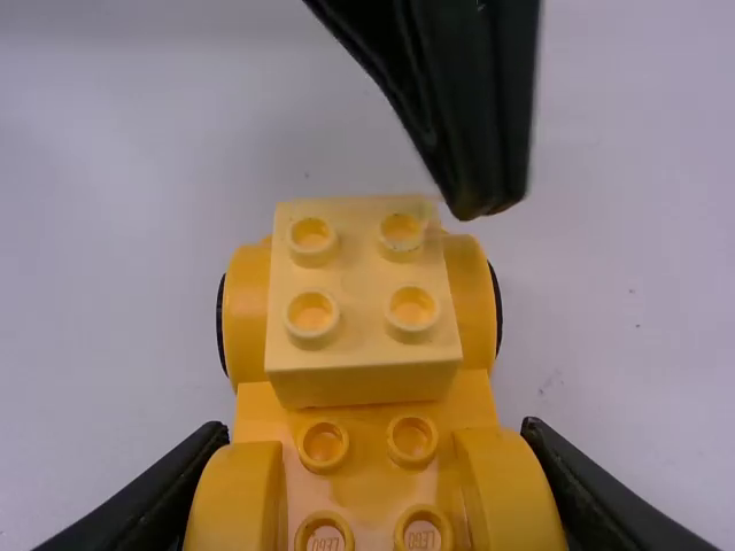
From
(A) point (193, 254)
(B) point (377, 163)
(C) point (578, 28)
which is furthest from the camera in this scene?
(C) point (578, 28)

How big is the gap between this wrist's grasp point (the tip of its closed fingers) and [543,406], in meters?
0.045

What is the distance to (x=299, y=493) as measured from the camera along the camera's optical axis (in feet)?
0.254

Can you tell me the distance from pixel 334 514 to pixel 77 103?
201 millimetres

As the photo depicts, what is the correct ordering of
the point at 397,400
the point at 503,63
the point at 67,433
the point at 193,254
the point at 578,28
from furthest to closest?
the point at 578,28 → the point at 193,254 → the point at 67,433 → the point at 397,400 → the point at 503,63

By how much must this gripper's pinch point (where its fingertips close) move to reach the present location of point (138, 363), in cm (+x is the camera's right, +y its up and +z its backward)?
(-6.1, 1.3, -2.3)

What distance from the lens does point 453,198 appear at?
0.240 ft

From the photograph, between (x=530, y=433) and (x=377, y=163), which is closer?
(x=530, y=433)

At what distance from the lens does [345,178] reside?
159mm

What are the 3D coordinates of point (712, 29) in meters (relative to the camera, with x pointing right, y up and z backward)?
(0.173, 0.127, -0.225)

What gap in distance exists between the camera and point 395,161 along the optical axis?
0.165 metres

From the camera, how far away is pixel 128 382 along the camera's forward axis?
0.375ft

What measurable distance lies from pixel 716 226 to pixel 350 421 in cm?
13.9

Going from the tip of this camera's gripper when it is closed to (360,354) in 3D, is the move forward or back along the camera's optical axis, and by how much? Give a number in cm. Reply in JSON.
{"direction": "back", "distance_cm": 2.2}

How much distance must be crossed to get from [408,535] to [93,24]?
28.0cm

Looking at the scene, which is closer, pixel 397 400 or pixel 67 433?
pixel 397 400

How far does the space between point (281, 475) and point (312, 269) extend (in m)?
0.036

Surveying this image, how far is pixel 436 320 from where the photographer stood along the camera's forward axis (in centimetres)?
7.3

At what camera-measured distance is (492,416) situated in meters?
0.086

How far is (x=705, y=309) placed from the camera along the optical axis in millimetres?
126

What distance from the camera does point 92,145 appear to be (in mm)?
173

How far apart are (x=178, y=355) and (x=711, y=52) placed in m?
0.266

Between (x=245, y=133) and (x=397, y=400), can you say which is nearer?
(x=397, y=400)

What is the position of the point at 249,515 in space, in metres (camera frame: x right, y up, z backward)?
(-0.017, -0.034, -0.065)

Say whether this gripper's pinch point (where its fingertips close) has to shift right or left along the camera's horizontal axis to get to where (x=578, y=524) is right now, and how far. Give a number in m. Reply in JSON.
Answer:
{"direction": "right", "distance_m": 0.031}

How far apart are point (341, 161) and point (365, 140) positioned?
0.050 ft

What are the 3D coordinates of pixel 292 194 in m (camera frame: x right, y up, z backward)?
(-0.026, 0.030, -0.155)
